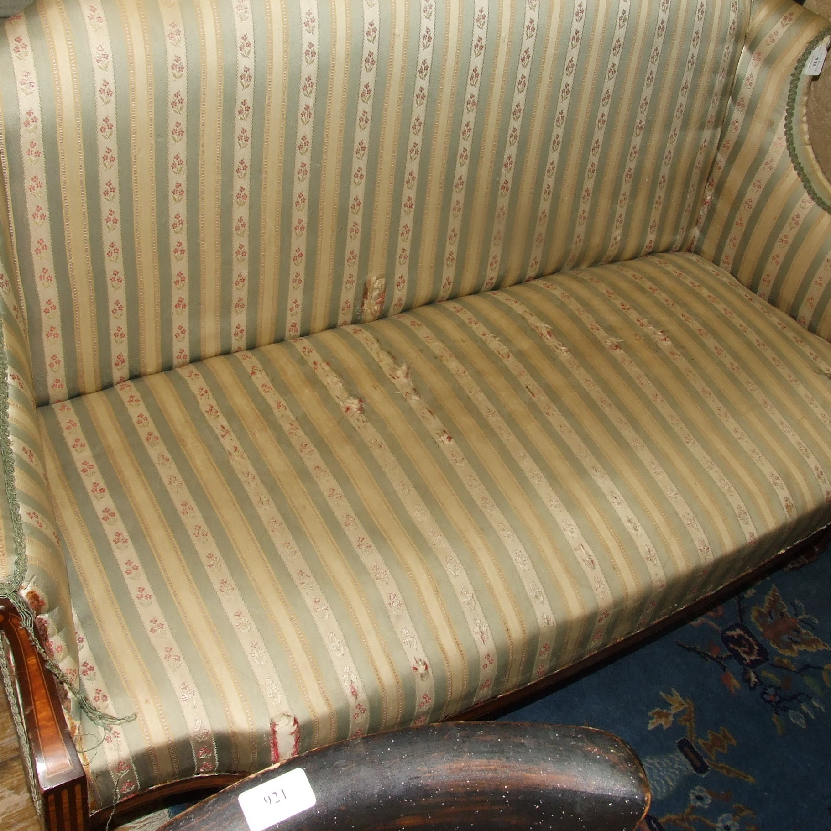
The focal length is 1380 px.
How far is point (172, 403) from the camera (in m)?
2.020
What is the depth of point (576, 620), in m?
1.929
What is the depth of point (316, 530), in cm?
189.6
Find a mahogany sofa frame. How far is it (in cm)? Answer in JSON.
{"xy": [71, 776], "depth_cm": 159.8}
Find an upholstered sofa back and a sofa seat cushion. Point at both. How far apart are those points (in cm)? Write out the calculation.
Upholstered sofa back: at (338, 136), depth: about 198.5 cm
Sofa seat cushion: at (431, 503), depth: about 195.6 cm
Offset in the image plane: about 54.2 cm
Depth offset = 198.5 - 195.6 = 2.9 cm
Total distance = sqrt(offset in the image plane^2 + depth offset^2) = sqrt(54.2^2 + 2.9^2) = 54.3 cm
